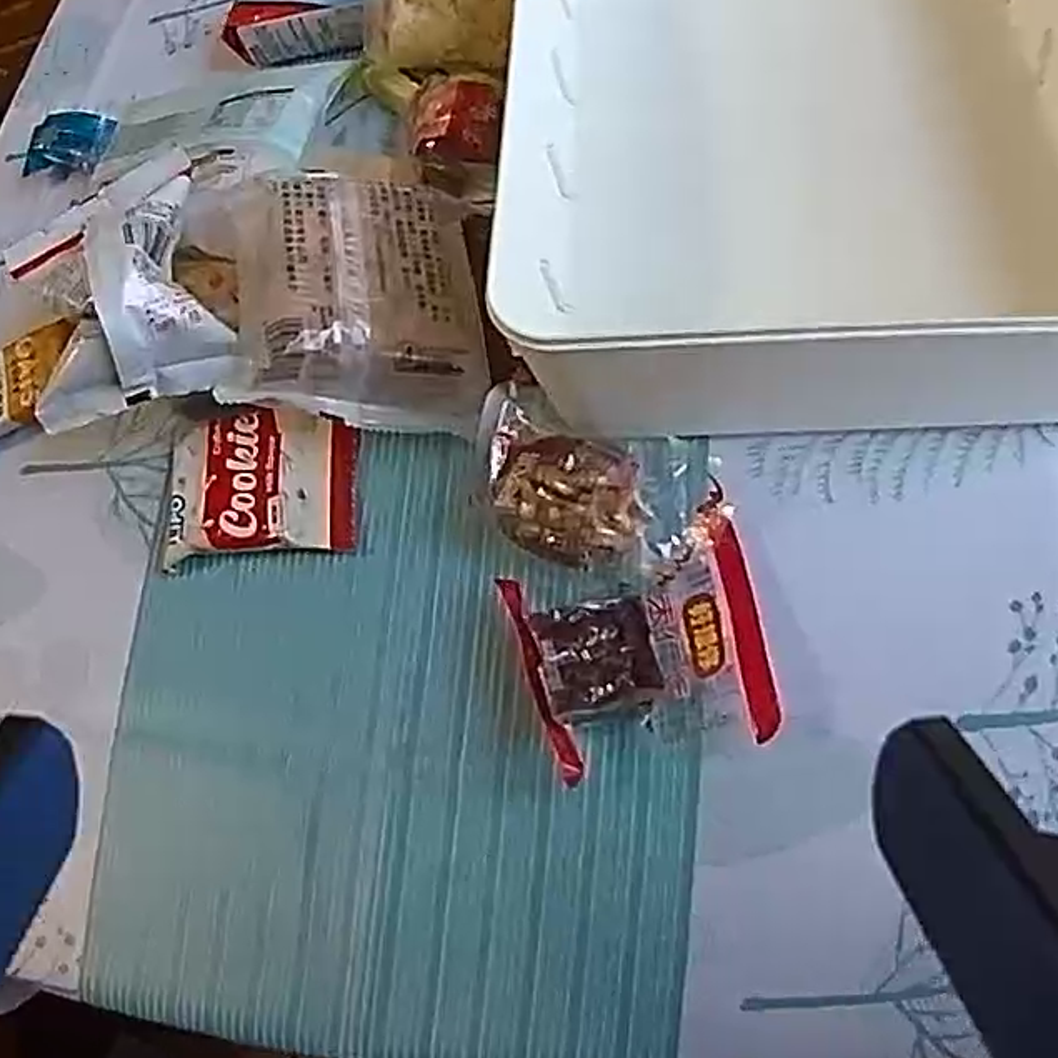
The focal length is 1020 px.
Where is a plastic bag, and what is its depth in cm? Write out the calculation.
Location: (355, 270)
Edges: (364, 175), (364, 425)
Span in pixels = 425 - 175 = 250 px
Physical span: about 10.1 cm
Depth = focal length * physical span / span in pixels = 1020 * 10.1 / 250 = 41.2 cm
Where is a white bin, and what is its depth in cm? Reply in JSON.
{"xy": [837, 157], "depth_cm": 42.5}
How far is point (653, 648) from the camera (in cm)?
35.1
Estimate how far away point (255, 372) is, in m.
0.37
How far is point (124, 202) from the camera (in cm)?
41.4
